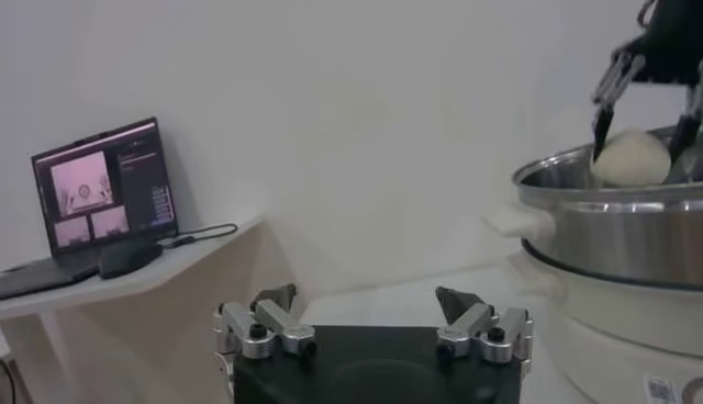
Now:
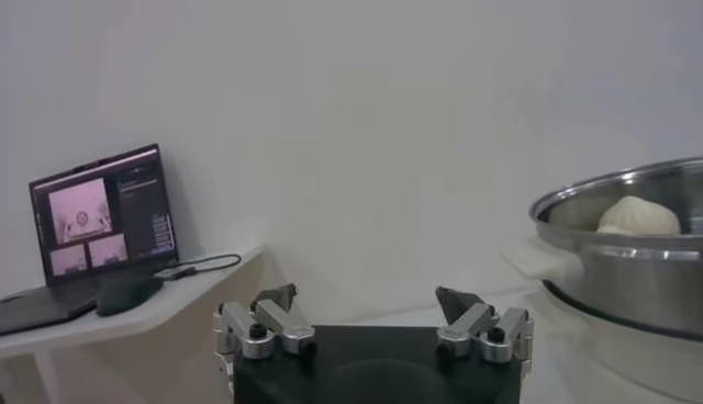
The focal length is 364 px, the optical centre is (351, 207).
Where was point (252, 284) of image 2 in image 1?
[249, 254]
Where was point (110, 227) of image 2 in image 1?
[111, 200]
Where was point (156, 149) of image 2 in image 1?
[154, 123]
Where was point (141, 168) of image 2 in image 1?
[139, 141]
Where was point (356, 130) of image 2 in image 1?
[351, 103]
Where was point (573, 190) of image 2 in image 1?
[556, 159]
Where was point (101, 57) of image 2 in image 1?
[98, 30]
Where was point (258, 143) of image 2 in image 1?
[255, 116]
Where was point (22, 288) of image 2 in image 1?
[27, 259]
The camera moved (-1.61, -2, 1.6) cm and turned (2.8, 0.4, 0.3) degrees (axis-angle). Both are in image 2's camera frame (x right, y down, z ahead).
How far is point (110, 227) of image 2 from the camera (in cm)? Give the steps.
Match in image 1: (111, 200)
Lens distortion: small
Without the rotation = (111, 200) rotated by (-2.8, -0.4, -0.3) degrees = (107, 219)
Disparity in y = 219 - 227 = -8 px, too small to triangulate
Estimated depth ≈ 84.4 cm
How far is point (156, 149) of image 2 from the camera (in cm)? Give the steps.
Match in image 1: (154, 123)
Lens distortion: small
Without the rotation = (154, 123) rotated by (-2.8, -0.4, -0.3) degrees = (152, 142)
Disparity in y = 142 - 149 = -7 px, too small to triangulate
Estimated depth ≈ 81.2 cm
